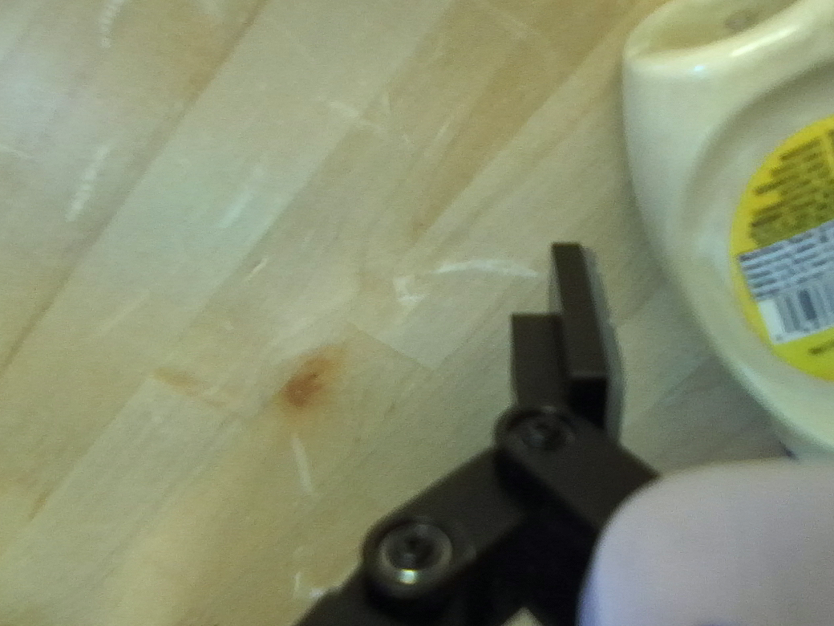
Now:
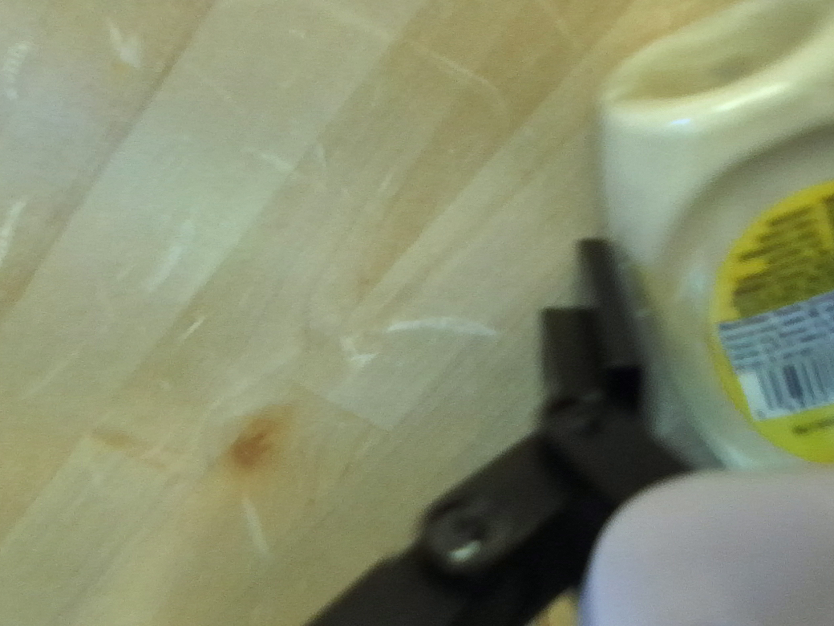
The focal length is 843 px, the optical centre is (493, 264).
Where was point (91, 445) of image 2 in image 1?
[155, 384]
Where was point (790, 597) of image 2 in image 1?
on the gripper
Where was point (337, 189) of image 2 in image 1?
[398, 136]
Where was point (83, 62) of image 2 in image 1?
[173, 13]
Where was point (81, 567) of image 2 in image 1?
[136, 507]
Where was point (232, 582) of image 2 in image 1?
[278, 521]
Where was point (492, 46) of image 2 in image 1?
[546, 2]
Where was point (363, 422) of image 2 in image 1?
[410, 362]
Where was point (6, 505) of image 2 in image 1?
[70, 444]
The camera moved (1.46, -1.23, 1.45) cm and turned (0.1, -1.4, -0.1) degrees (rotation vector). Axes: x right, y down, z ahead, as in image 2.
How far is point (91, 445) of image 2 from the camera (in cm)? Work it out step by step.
Same point in image 1: (155, 384)
Lens distortion: small
Without the rotation = (155, 384) rotated by (-0.1, 1.4, 0.1) degrees = (178, 384)
Shift in x = 178 - 91 = 87 px
Pixels from centre = 178 - 493 = -315 px
Depth = (focal length × move right - pixels from centre × move ahead) / shift = (843 × 1.46 - (-315) × 1.45) / 87 = (1230.78 - (-456.75)) / 87 = 1687.53 / 87 = 19.4 cm
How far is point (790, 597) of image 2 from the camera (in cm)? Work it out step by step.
Same point in image 1: it moves with the camera, so can't triangulate
Estimated depth ≈ 6.8 cm
